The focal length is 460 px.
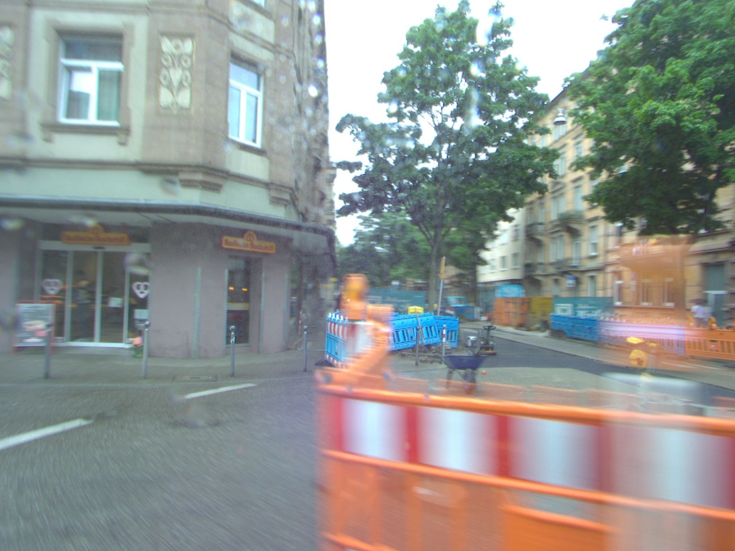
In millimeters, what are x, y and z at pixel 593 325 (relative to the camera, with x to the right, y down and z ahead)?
(9982, 2133, 20669)

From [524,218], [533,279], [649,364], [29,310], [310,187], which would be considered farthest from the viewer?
[524,218]

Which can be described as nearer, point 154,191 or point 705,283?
point 154,191

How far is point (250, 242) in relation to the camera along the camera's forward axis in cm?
1140

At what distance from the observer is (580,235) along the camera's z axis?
36098 millimetres

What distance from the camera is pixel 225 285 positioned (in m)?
11.0

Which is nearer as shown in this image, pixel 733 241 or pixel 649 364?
pixel 649 364

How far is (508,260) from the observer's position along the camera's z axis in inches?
2031

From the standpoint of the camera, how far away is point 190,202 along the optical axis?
419 inches

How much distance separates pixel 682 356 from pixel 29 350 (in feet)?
62.5

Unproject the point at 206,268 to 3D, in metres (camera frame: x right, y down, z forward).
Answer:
(-3.70, -0.15, 10.63)

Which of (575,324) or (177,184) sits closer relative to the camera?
(177,184)

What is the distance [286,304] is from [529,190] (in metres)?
9.47

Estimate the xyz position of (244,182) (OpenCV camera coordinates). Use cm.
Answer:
(-306, -222, 1156)

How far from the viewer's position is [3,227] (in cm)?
1022

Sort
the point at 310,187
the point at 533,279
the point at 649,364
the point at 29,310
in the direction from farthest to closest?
the point at 533,279
the point at 310,187
the point at 29,310
the point at 649,364

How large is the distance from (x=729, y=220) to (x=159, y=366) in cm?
2549

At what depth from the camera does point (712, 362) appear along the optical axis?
1508 cm

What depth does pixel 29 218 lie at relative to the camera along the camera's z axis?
1056 centimetres

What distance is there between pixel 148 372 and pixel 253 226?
12.5 feet

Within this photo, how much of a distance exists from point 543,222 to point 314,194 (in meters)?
25.9

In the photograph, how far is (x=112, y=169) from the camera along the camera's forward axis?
10587mm

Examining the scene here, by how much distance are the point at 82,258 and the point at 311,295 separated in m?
10.2
